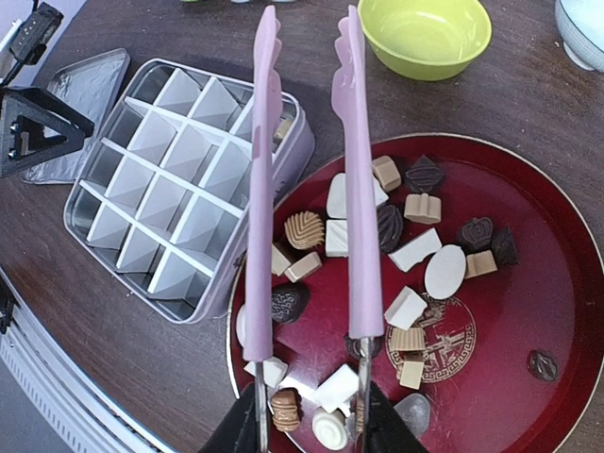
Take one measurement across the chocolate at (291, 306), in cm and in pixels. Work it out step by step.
Physical size ≈ 2.9 cm
Edges: (291, 283), (291, 322)
Size in pixels = 322 - 283 = 39 px
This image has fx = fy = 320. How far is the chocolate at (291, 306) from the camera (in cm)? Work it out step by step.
Distance = focal length · physical size / size in pixels = 320 · 2.9 / 39 = 23.8 cm
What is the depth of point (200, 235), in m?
0.243
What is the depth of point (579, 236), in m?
0.187
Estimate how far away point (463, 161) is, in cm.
22.8
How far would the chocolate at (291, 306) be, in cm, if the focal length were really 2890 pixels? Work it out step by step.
Distance = focal length · physical size / size in pixels = 2890 · 2.9 / 39 = 214.9 cm
